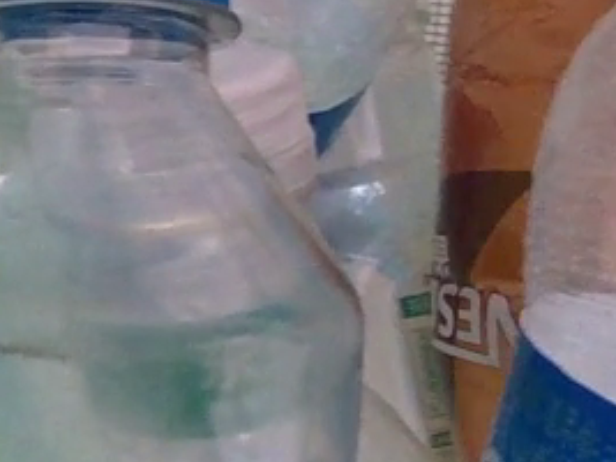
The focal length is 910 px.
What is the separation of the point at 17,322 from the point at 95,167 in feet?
0.050

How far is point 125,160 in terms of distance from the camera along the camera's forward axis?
7.4cm

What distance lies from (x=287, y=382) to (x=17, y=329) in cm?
2.3

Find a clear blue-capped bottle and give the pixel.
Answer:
[74, 384]

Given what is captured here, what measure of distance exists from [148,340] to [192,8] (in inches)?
1.20

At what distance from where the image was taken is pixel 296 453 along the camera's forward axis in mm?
76

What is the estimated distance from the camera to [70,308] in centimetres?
6.6

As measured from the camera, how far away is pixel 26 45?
7.4cm

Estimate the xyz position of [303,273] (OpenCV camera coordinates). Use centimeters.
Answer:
(-0.1, 0.4, 8.0)

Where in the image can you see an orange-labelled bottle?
[547,153]

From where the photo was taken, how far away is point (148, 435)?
6.7 centimetres

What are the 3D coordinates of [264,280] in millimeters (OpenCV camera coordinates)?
(-4, 4, 76)

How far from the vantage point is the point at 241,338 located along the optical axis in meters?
0.072

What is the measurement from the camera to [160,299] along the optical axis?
0.228 feet

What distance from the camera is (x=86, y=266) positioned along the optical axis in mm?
69
